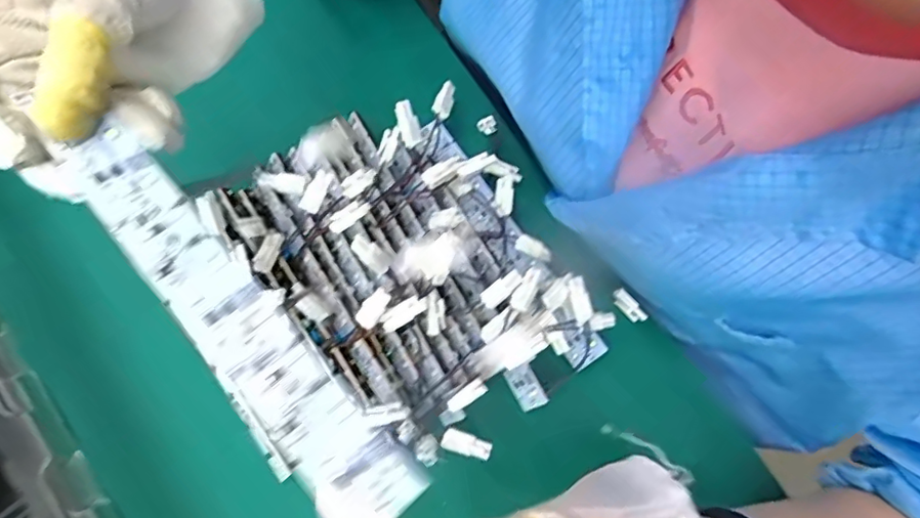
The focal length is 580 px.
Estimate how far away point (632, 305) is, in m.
0.38
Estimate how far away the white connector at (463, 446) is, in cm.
31.5
